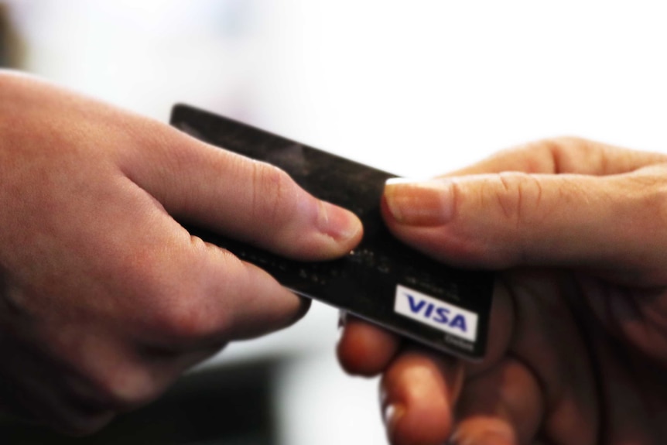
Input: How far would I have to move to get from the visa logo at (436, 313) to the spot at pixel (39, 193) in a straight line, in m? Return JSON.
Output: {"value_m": 0.091}
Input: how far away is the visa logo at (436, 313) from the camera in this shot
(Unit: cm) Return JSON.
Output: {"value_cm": 20.3}
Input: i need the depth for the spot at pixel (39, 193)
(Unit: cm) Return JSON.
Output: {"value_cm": 19.1}
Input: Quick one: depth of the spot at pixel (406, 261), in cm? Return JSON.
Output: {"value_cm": 20.9}
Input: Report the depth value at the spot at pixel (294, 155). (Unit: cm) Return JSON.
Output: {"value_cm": 22.1}
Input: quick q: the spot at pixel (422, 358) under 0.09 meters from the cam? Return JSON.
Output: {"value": false}
